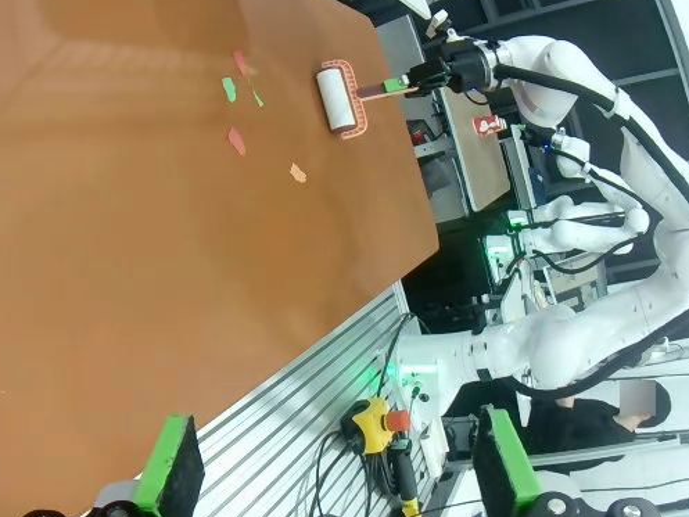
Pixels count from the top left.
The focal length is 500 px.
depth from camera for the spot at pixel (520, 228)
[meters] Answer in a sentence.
In this image, the depth of the spot at pixel (520, 228) is roughly 2.161 m.

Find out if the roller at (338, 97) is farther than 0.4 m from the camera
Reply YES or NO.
YES

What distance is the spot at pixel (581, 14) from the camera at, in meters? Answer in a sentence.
From the viewpoint of this photo, the spot at pixel (581, 14) is 2.800 m away.

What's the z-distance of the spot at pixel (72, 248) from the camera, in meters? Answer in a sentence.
In this image, the depth of the spot at pixel (72, 248) is roughly 0.358 m.

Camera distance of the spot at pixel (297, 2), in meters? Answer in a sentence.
Along the camera's viewing axis, the spot at pixel (297, 2) is 0.817 m out.

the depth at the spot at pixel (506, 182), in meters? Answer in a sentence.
The camera sees the spot at pixel (506, 182) at a depth of 2.787 m.

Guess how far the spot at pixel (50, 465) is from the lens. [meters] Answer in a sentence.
The spot at pixel (50, 465) lies at roughly 0.295 m from the camera.

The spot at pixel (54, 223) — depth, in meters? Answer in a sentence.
The camera depth at the spot at pixel (54, 223) is 0.346 m.

